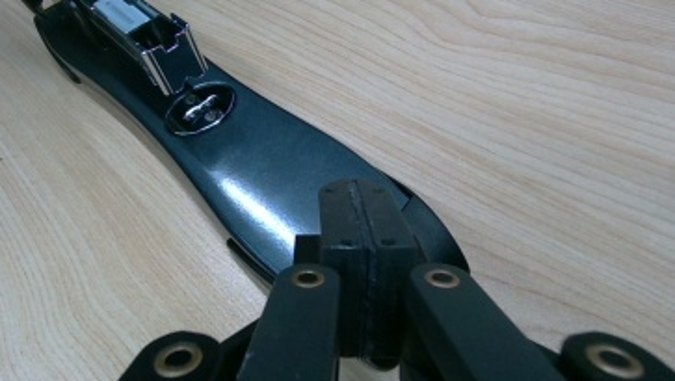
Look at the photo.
- Is the camera closer to the point at (612, 17) than to the point at (476, 225)? Reply YES or NO.
- NO
- Is the camera closer to the round anvil plate at (199, 110) than to the point at (393, 277)? Reply YES or NO.
- NO
- Is the camera closer to the point at (129, 316) than to the point at (590, 140)? Reply YES or NO.
- YES
- How far does the camera sit from the metal staple channel at (134, 25) (meters)? Reply in plain English.
- 0.133 m from the camera.
